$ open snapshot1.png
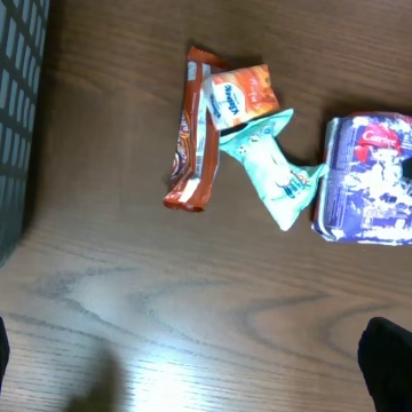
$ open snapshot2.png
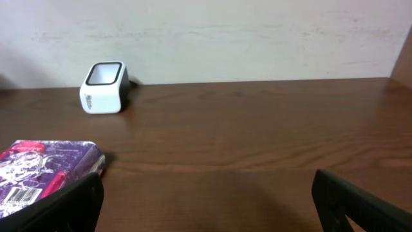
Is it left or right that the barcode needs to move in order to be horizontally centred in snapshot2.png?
right
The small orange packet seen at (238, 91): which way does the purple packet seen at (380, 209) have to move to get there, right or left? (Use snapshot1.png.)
left
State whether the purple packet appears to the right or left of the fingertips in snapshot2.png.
left
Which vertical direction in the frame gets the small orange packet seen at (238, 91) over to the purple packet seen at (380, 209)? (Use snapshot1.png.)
down
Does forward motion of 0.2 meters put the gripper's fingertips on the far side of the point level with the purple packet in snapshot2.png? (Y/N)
Y
